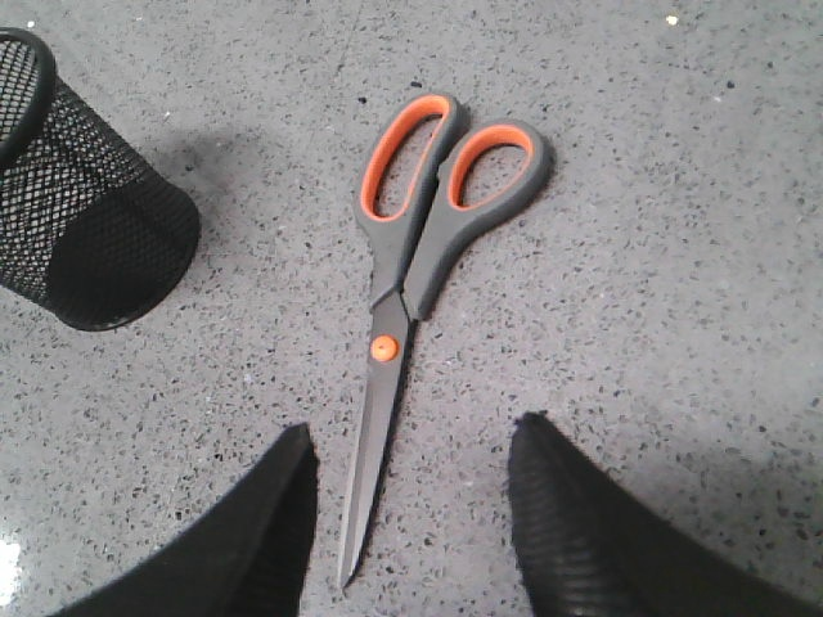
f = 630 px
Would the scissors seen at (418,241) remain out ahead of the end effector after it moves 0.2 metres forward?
Nope
